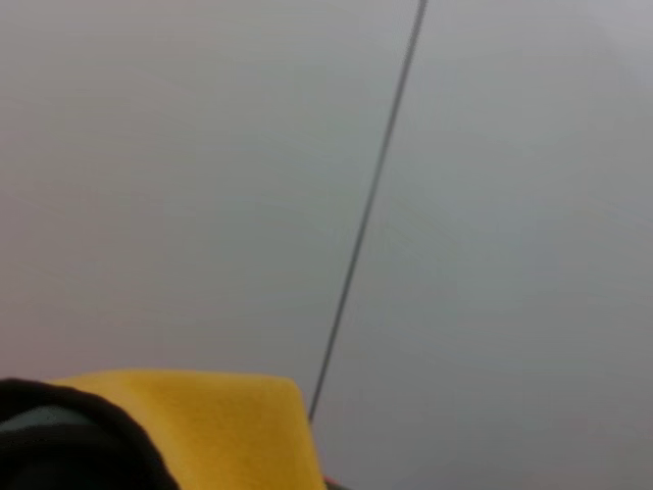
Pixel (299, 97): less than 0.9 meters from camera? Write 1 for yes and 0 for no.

1

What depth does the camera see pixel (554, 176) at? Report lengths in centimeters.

59.1 centimeters

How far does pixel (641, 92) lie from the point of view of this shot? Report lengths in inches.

25.7 inches

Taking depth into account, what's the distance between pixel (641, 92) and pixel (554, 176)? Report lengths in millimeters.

159 millimeters

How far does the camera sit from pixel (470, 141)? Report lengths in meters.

0.560 meters

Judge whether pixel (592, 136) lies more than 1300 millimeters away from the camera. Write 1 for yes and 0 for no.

0

